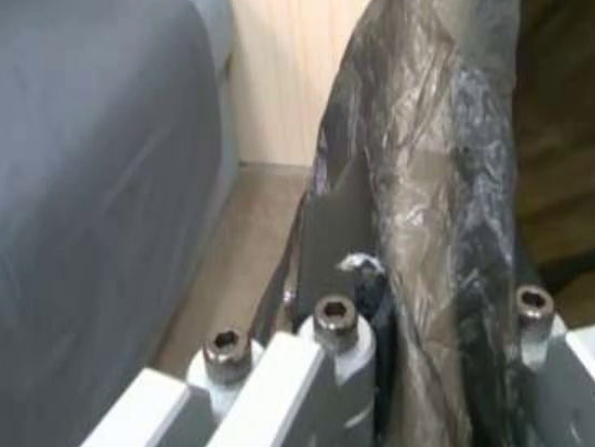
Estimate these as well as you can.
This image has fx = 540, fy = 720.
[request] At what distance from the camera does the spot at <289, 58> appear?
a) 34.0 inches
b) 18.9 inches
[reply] a)
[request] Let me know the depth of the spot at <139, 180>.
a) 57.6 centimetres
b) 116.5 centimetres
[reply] a)
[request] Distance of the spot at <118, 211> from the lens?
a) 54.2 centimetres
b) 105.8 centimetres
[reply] a)
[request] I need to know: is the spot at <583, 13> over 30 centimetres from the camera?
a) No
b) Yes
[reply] a)
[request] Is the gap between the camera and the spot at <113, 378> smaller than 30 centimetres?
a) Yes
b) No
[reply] b)
